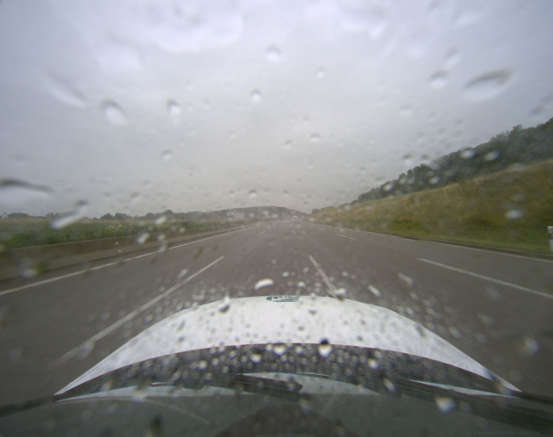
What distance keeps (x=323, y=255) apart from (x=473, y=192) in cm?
1837

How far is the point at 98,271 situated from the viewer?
6573 millimetres

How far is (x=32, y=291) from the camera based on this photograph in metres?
4.77

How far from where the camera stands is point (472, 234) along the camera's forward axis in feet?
46.9

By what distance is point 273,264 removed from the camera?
6972mm

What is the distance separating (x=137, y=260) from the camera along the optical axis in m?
8.33

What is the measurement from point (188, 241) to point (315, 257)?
1081 cm

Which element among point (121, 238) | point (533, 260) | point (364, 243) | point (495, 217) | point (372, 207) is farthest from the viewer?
point (372, 207)

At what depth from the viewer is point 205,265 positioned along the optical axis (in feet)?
22.7

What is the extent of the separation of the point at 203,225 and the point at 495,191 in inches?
1011

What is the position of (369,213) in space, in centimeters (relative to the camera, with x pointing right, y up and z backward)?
(1617, 71, -3737)

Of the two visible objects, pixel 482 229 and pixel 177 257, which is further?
pixel 482 229

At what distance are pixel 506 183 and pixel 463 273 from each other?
1799 centimetres

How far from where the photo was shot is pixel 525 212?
494 inches

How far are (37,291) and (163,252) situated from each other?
5.67 metres

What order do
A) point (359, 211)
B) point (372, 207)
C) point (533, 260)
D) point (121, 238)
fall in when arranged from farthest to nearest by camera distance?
point (359, 211) → point (372, 207) → point (121, 238) → point (533, 260)

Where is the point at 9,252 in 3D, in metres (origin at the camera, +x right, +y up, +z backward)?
(-7.45, -0.95, -5.70)

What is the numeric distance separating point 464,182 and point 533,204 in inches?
458

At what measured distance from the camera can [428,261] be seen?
7075mm

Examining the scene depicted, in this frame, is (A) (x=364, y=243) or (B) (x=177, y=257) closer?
(B) (x=177, y=257)

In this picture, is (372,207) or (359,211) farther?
(359,211)

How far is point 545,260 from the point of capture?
269 inches

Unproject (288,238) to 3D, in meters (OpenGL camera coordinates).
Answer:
(0.62, -1.61, -15.83)
